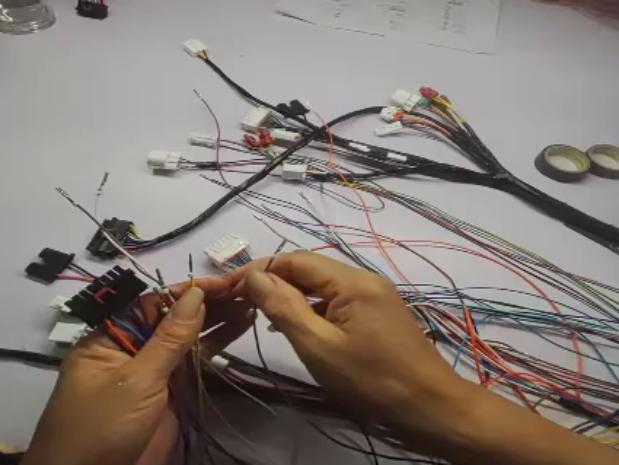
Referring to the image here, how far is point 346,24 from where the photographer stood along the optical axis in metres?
0.543

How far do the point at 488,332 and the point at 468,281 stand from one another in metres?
0.048

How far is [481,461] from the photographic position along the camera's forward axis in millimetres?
217

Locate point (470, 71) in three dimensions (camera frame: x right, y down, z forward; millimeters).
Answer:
(187, -246, 493)

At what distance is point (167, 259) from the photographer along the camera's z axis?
1.193 ft

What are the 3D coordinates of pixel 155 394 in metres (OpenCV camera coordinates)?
(-0.069, 0.094, 0.234)

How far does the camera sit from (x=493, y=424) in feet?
0.710

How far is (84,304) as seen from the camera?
0.246m

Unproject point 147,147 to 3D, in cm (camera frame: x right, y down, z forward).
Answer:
(-15.2, -10.7, 42.3)

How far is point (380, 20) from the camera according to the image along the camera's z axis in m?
0.551

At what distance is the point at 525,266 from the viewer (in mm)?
380

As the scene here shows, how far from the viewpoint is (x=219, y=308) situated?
0.990ft

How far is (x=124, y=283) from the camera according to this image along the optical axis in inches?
10.09

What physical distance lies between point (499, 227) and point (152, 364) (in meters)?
0.292

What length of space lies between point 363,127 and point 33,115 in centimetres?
32.9
